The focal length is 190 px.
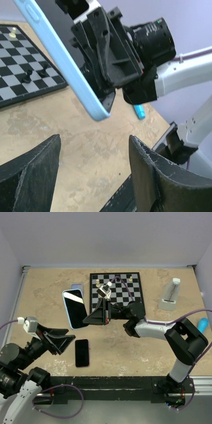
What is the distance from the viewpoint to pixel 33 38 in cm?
72.6

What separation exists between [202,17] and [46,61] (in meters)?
0.588

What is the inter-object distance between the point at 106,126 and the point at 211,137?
48.0 centimetres

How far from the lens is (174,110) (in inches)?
33.57

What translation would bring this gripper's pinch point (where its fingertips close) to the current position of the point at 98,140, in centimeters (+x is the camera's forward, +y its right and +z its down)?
(41.6, -1.4, 7.7)

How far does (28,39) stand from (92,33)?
52.0 cm

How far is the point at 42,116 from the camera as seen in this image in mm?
511

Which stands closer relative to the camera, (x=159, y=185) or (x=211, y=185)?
(x=211, y=185)

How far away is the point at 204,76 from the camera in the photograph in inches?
14.18

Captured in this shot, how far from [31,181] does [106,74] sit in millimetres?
117

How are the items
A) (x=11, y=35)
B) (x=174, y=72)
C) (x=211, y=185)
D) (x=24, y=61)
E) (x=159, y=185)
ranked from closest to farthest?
1. (x=211, y=185)
2. (x=159, y=185)
3. (x=174, y=72)
4. (x=24, y=61)
5. (x=11, y=35)

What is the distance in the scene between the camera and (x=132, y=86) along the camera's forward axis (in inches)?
13.78

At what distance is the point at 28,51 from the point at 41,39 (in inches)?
22.23

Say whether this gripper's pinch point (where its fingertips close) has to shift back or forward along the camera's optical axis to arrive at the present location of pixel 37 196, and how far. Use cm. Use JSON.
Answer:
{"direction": "back", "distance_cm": 5.4}

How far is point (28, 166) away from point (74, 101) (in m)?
0.540

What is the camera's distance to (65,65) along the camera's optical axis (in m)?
0.126

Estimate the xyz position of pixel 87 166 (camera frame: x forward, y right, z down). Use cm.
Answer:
(48.5, -4.8, 15.5)

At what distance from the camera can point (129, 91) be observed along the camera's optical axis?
0.356 meters

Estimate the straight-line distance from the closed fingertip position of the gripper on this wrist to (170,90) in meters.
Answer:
0.263

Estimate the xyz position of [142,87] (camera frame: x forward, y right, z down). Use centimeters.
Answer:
(35.2, 6.8, -3.5)

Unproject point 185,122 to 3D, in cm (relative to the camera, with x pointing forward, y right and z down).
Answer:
(53.0, 22.2, 4.6)

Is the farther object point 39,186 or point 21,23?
point 21,23

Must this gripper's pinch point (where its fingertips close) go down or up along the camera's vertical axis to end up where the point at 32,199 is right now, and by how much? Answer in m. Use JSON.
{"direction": "down", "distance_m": 0.019}

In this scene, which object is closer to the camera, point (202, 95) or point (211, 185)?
point (211, 185)

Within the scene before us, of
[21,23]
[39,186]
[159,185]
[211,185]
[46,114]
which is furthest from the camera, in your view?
[21,23]

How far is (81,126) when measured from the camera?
564 millimetres

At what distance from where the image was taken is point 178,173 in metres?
0.077
